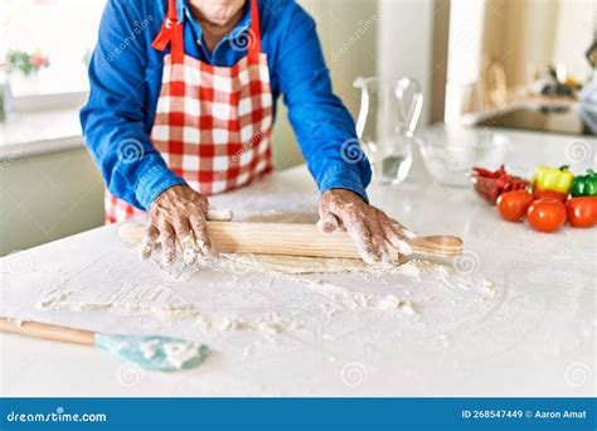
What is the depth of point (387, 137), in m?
1.48
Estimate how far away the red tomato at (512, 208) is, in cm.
117.6
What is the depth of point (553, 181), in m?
1.23
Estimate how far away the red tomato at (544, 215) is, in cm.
112.3
